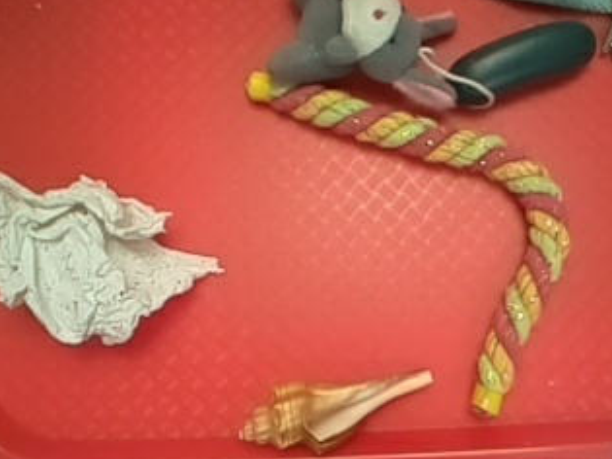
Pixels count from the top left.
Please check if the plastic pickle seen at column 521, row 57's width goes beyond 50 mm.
No.
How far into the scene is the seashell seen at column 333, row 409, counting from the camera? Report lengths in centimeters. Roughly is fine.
Depth: 28 cm.
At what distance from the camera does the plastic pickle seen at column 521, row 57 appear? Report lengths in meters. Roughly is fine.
I'd estimate 0.29 m.
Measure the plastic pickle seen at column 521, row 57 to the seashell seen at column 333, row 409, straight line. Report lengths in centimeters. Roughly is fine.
Around 18 cm, point to point.
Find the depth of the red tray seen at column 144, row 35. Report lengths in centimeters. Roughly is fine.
Maybe 31 cm.
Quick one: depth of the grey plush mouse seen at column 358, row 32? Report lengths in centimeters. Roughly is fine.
Depth: 28 cm.
